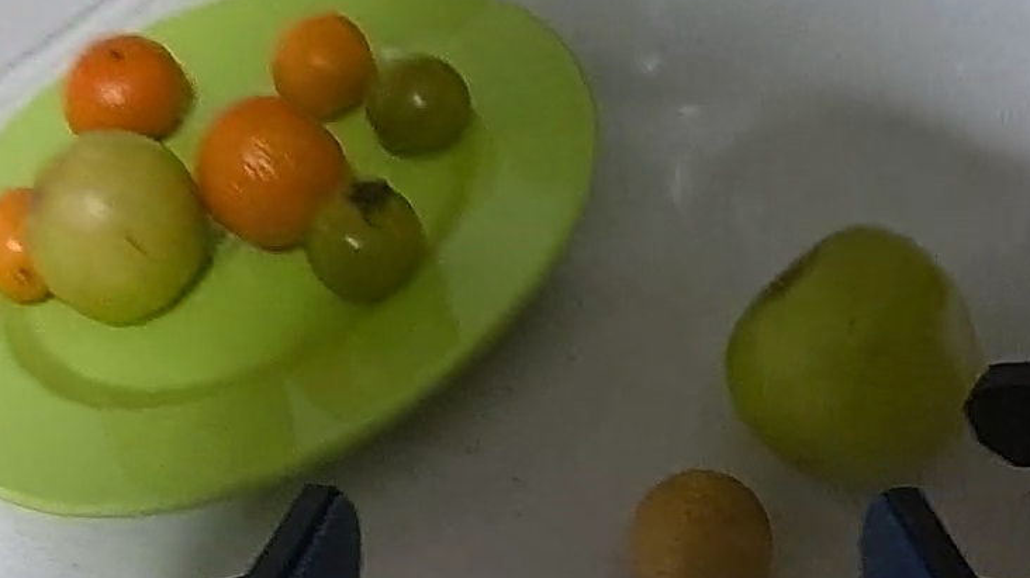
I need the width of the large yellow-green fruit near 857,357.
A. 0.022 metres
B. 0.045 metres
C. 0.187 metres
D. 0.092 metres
B. 0.045 metres

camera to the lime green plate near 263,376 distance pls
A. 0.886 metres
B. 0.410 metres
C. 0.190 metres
C. 0.190 metres

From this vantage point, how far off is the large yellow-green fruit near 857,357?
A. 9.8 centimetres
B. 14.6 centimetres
B. 14.6 centimetres

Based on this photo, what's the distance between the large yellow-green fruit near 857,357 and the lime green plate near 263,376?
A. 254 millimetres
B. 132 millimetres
B. 132 millimetres

